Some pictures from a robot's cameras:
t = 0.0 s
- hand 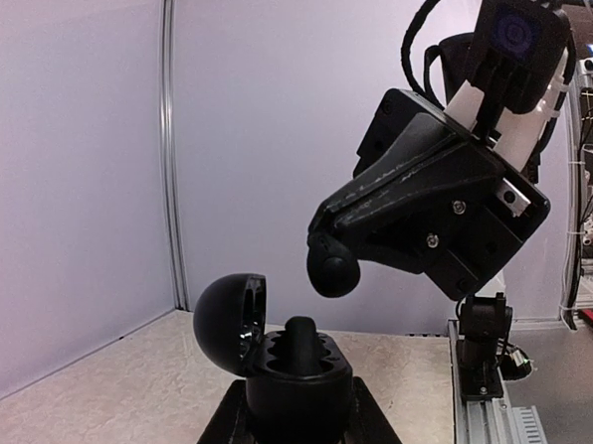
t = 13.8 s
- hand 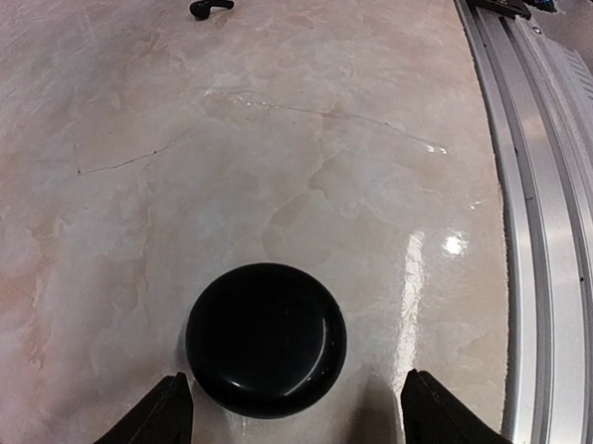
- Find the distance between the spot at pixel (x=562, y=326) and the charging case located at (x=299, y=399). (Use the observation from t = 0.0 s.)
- 32.6 inches
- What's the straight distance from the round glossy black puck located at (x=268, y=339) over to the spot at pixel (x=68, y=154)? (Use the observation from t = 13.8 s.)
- 5.5 inches
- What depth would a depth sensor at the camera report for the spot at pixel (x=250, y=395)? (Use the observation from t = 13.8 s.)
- 3.5 inches
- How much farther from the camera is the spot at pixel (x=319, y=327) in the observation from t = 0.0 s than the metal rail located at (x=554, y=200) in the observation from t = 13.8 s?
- 28.1 inches
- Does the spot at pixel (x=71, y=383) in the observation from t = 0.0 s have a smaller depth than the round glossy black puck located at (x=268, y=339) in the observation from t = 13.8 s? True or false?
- False
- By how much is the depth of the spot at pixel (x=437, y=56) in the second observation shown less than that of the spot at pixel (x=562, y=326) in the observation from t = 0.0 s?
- 15.9 inches
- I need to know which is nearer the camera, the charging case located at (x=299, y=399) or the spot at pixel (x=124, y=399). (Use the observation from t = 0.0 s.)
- The charging case located at (x=299, y=399)
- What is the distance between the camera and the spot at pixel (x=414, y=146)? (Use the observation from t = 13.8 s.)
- 6.2 inches
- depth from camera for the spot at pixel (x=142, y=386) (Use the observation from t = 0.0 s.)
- 21.0 inches
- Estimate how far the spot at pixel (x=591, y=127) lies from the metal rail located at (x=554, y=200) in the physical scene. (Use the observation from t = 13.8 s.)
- 3.7 inches
